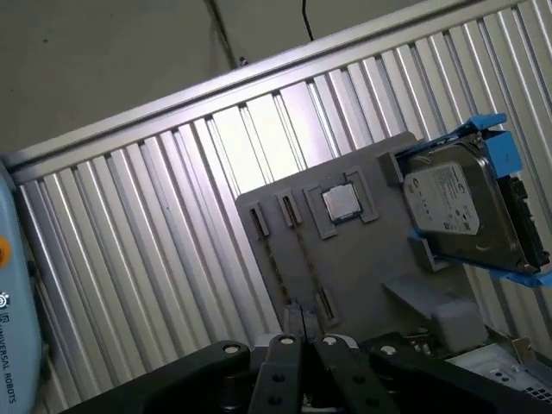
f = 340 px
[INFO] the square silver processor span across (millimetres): 33
